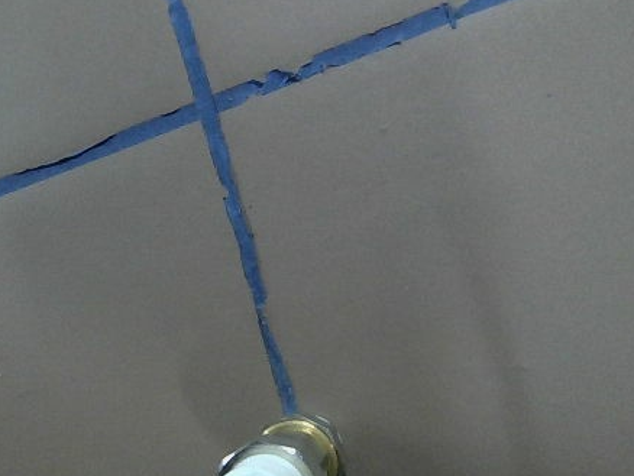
1. Give me the range from the camera to the surface at (419, 190). (Unit: mm) Return JSON.
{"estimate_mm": 315}
2. How far does the camera sit from the surface at (91, 145) (mm)? Return JSON.
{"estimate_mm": 351}
3. The surface at (449, 227) is how far from the surface at (112, 235) (mm)? Return JSON.
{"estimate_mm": 171}
4. Quick one: depth of the surface at (408, 20) (mm)? Return JSON.
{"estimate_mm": 322}
5. farther from camera: the surface at (112, 235) or the surface at (627, 130)? Return JSON.
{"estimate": "surface at (112, 235)"}
6. Report the point-to-point distance between the surface at (408, 20) and the surface at (627, 130). (Unit: mm) Return JSON.
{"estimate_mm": 108}
7. Give me the range from the camera to the surface at (199, 442). (Unit: mm) Return JSON.
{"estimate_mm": 328}
8. Where along the depth axis is the surface at (449, 227), counting from the camera (mm)? Return JSON.
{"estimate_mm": 311}
